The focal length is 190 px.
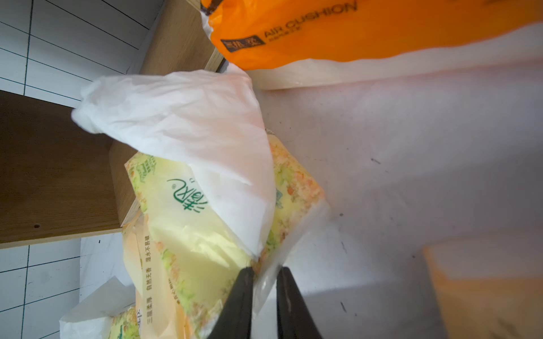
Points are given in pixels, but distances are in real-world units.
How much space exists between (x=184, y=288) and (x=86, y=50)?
1.890ft

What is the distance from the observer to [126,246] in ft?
0.572

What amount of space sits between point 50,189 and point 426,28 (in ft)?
1.381

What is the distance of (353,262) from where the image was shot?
0.109 meters

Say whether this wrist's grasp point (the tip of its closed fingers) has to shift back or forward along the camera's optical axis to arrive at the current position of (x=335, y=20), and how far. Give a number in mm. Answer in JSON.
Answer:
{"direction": "back", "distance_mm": 23}

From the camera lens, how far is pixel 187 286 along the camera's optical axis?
0.096m

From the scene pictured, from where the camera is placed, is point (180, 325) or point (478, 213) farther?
point (180, 325)

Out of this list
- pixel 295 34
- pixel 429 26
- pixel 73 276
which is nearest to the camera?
pixel 429 26

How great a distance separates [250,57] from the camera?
0.348 ft

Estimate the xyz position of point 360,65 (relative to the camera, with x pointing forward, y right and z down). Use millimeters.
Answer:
(93, 47, -47)

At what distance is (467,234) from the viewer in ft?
0.269

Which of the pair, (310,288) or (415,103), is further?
(310,288)

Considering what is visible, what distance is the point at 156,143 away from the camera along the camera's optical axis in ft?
0.293

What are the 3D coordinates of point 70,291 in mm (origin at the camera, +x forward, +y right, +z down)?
(537, -553, 322)

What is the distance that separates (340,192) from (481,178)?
2.32 inches

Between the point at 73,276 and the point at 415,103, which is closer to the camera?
the point at 415,103

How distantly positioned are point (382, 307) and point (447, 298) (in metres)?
0.028

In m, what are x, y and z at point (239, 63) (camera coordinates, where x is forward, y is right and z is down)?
(0.112, -0.015, -0.058)

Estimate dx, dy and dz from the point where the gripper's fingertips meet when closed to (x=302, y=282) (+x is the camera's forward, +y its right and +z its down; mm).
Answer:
(31, 24, 20)

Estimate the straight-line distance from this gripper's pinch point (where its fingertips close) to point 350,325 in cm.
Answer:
5.8

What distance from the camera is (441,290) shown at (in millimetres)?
85

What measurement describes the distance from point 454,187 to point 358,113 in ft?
0.180

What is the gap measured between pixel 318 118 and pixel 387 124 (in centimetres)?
4.0

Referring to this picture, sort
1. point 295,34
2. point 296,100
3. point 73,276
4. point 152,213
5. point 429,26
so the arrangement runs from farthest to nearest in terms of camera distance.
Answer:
point 73,276
point 296,100
point 152,213
point 295,34
point 429,26

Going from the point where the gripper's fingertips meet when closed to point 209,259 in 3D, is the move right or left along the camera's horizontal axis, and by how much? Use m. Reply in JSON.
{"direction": "left", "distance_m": 0.030}

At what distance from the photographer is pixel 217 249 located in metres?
0.100

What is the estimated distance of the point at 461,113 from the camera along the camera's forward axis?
0.084 meters
